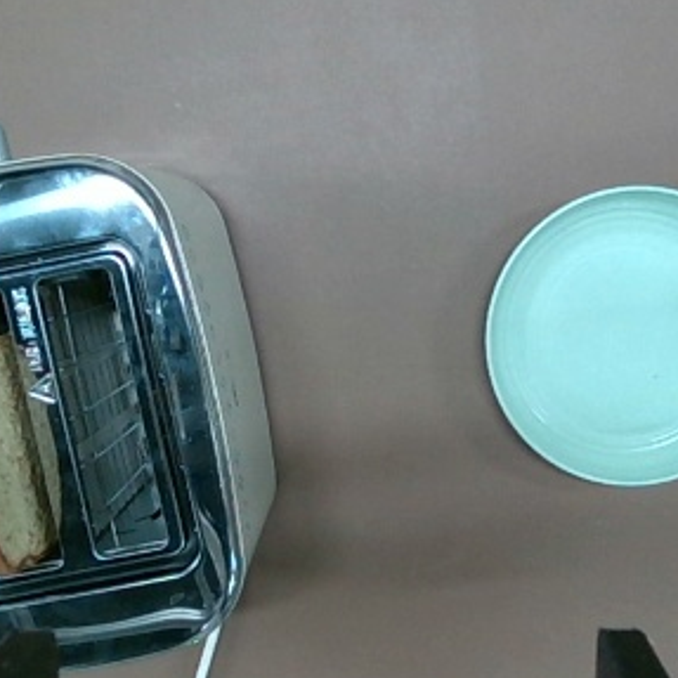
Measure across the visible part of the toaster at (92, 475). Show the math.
Actual span ≈ 24.5 cm
Edges: (23, 162), (133, 658)
Apparent span = √((133 − 23)² + (658 − 162)²) = 508 px
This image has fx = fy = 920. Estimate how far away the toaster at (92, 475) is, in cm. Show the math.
Distance from the camera = focal length × actual span / apparent span = 920 × 24.5 / 508 = 44.4 cm
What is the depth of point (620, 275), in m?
0.61
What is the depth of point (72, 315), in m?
0.46
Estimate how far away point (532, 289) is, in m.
0.61
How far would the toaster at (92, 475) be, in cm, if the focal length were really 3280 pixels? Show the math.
Distance from the camera = focal length × actual span / apparent span = 3280 × 24.5 / 508 = 158.2 cm
